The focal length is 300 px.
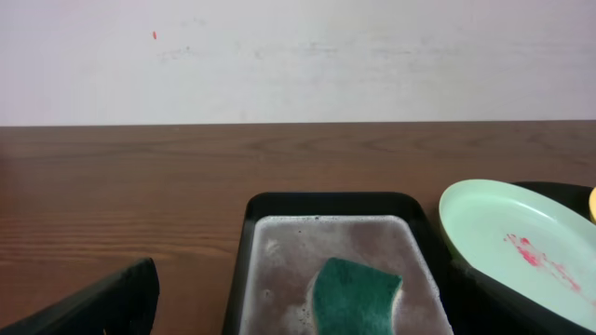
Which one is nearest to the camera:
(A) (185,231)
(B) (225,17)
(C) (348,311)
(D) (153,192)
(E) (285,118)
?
(C) (348,311)

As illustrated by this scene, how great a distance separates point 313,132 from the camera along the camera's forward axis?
0.583 meters

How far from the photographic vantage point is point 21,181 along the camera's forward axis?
42.6cm

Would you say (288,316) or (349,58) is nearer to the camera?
(288,316)

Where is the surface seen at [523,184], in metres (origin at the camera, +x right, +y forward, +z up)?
(0.303, 0.406, -0.022)

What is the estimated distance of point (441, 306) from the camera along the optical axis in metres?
0.257

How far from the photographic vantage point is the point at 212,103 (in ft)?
1.926

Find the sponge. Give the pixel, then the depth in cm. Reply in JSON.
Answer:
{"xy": [354, 297], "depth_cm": 24.0}

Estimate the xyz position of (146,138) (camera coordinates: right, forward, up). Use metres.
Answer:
(-0.280, 0.549, 0.055)

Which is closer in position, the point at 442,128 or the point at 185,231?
the point at 185,231

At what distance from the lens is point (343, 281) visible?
0.828ft

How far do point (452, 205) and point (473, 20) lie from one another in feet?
1.305

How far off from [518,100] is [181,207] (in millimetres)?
690

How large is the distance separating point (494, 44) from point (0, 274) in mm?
793

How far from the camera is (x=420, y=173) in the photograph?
18.35 inches

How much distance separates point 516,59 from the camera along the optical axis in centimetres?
58.7

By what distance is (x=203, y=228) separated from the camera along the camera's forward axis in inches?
13.89

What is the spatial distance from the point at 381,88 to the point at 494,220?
0.341 metres
